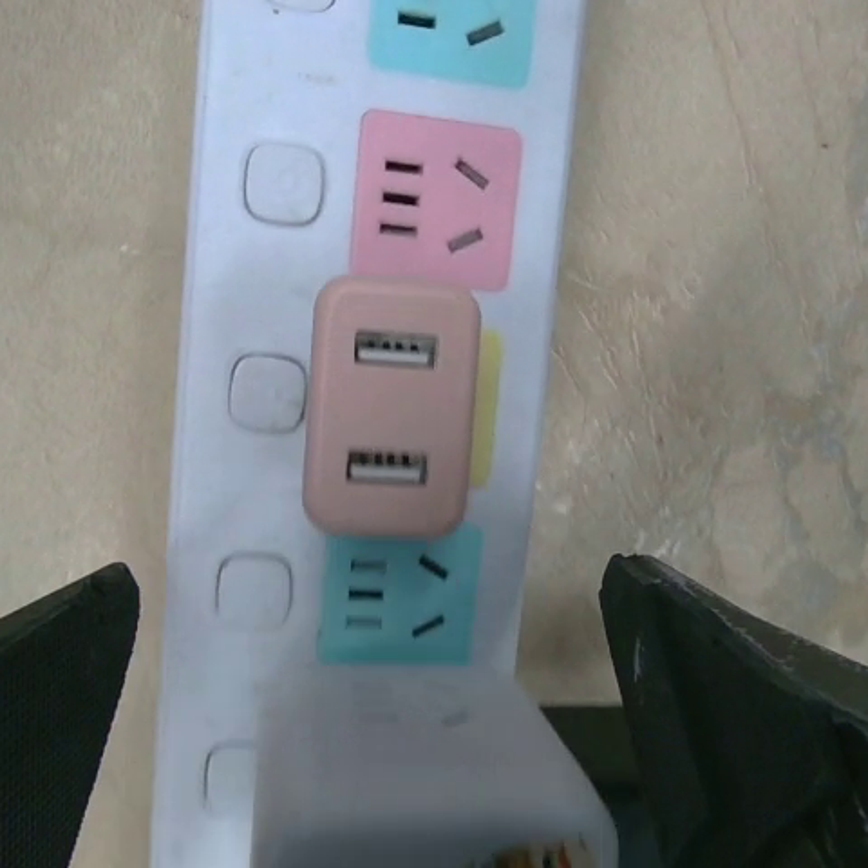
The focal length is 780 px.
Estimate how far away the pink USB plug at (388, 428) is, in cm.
11.9
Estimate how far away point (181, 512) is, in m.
0.158
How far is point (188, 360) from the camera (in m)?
0.155
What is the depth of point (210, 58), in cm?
14.9
